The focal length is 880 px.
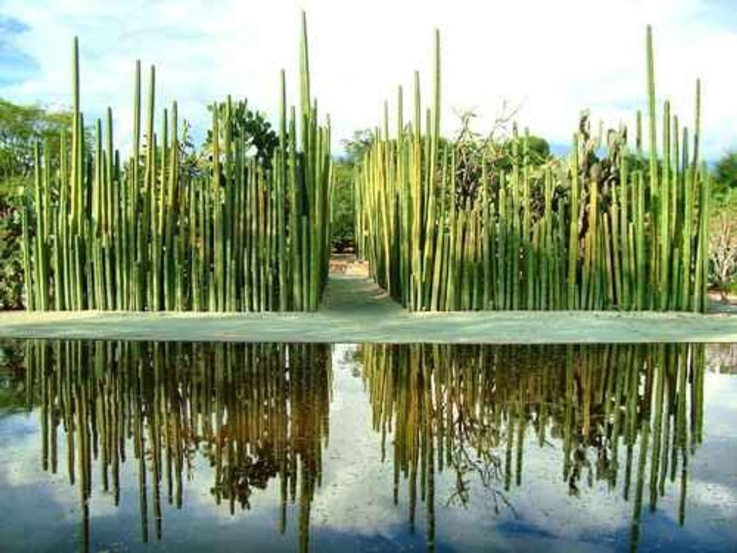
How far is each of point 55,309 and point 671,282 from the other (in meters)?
7.01

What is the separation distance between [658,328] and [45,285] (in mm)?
6605

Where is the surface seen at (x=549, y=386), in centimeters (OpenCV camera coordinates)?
(117, 71, 564)

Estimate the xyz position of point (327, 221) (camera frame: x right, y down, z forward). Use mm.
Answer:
(-563, -752, 11891)

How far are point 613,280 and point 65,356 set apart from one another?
6146mm

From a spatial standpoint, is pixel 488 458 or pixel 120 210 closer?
pixel 488 458

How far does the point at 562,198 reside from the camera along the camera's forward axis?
10039mm

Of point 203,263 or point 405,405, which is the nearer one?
point 405,405

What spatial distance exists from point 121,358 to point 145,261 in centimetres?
334

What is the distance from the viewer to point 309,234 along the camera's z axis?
966cm

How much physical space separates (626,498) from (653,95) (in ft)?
23.3

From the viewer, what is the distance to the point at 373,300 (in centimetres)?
1155

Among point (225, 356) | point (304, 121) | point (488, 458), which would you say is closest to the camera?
point (488, 458)

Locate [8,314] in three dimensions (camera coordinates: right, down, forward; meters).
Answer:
(-3.92, 0.42, 9.54)

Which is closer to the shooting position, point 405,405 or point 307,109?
point 405,405

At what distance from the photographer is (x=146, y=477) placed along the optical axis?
148 inches

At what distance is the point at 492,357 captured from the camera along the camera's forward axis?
6703 mm

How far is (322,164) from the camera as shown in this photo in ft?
34.7

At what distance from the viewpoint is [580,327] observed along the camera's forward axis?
28.1 ft

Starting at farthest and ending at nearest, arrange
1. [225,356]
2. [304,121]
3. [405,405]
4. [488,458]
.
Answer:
[304,121], [225,356], [405,405], [488,458]

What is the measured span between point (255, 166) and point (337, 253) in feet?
42.5

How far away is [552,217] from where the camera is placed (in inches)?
397

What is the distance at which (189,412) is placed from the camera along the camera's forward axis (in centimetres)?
487
